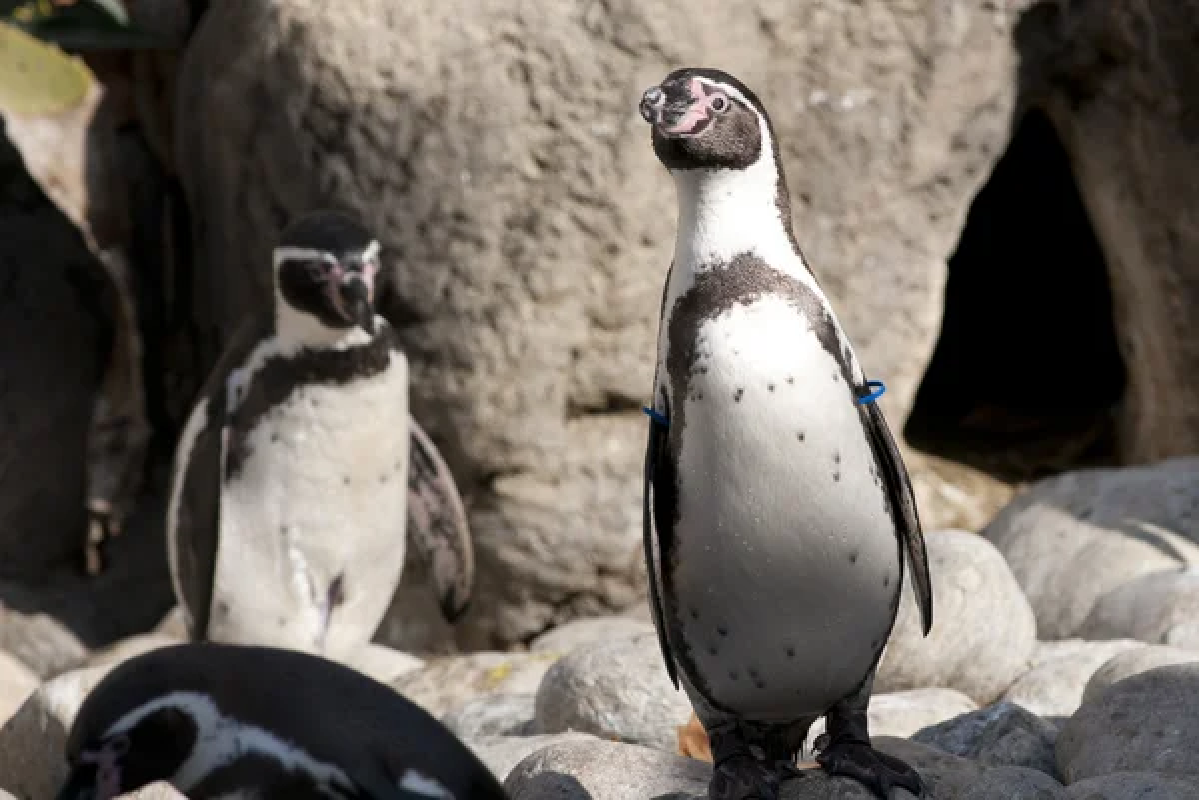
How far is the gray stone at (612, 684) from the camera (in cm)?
773.8
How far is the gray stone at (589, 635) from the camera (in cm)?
1177.3
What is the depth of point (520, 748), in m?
7.445
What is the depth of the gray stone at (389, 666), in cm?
1064.1
